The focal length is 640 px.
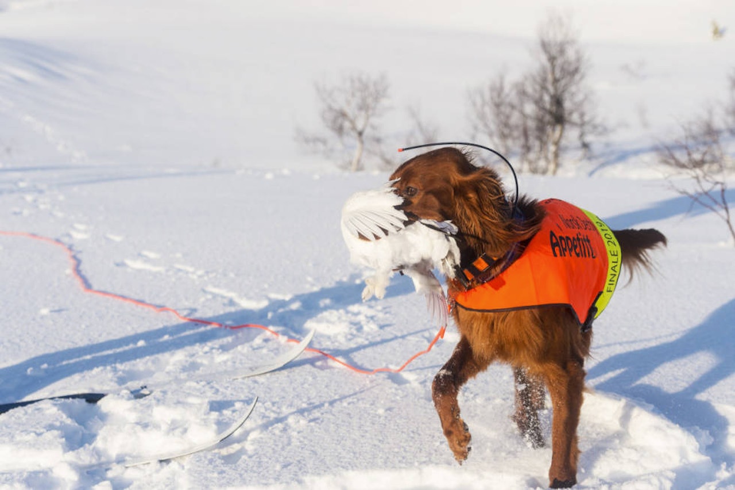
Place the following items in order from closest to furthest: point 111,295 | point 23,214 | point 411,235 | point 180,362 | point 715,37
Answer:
point 411,235, point 180,362, point 111,295, point 23,214, point 715,37

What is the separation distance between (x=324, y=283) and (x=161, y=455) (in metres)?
2.62

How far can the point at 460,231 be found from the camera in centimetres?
220

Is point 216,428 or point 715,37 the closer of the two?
point 216,428

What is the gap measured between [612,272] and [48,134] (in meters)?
28.8

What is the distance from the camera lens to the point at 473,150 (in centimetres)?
241

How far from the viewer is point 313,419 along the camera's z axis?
300 centimetres

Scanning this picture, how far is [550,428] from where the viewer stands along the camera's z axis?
9.84ft

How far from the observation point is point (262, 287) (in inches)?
201

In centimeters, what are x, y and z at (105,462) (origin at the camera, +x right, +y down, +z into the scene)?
(-108, 90, 266)

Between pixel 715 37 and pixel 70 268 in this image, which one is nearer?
pixel 70 268

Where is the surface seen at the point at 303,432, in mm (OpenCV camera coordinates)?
(-286, 836, 2877)

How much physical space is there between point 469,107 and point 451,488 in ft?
102

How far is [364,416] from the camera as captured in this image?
9.87 feet

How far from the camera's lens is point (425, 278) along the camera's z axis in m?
2.25

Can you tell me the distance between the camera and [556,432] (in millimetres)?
2416

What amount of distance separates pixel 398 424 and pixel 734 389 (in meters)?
1.68

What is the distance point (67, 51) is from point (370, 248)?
48.9 m

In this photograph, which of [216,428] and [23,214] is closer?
[216,428]

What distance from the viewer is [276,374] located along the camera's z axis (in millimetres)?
3518

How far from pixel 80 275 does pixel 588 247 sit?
4359 mm

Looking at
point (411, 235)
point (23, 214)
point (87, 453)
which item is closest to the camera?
point (411, 235)

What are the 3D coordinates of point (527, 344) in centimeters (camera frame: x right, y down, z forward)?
(59, 36, 235)
